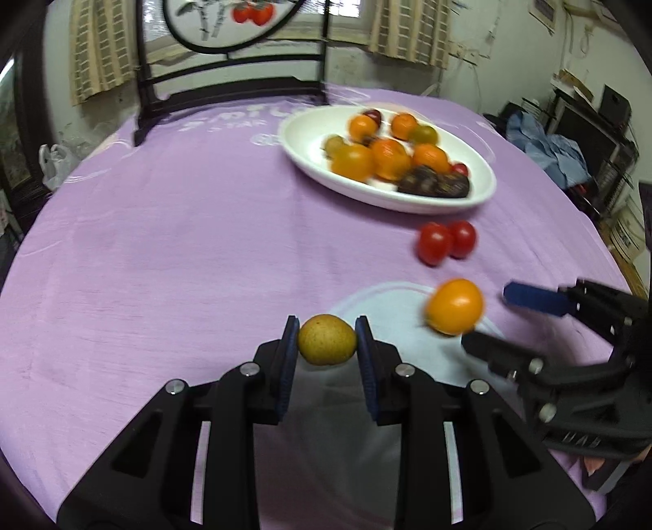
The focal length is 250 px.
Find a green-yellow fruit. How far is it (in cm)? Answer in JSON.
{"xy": [327, 341], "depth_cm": 10.5}
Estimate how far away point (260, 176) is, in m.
0.235
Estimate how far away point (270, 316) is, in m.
0.146
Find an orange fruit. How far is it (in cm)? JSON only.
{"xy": [453, 310], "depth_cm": 13.2}
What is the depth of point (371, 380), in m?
0.079
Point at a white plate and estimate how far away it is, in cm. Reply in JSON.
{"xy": [302, 133], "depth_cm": 27.7}
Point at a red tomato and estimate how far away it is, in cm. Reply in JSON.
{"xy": [435, 238], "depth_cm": 16.8}
